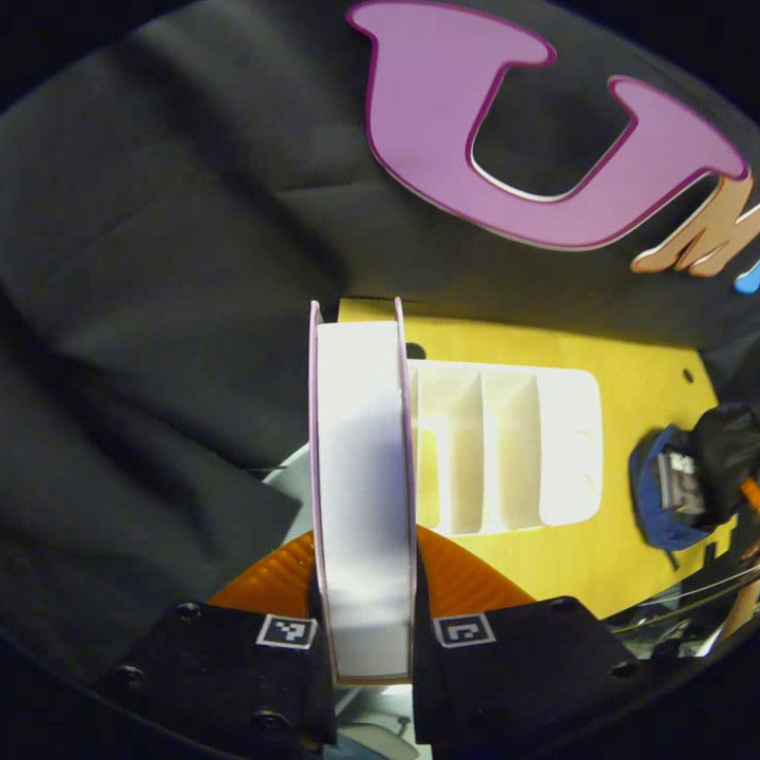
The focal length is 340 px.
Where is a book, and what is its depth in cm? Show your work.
Position in the image: (363, 486)
Edges: (311, 495), (413, 491)
Span in pixels = sqrt((413 - 311)^2 + (495 - 491)^2) = 102 px
True span ≈ 3.5 cm
Depth = focal length * true span / span in pixels = 340 * 3.5 / 102 = 11.7 cm
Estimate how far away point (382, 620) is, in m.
0.096
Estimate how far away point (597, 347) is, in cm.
65.1
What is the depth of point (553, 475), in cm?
37.9
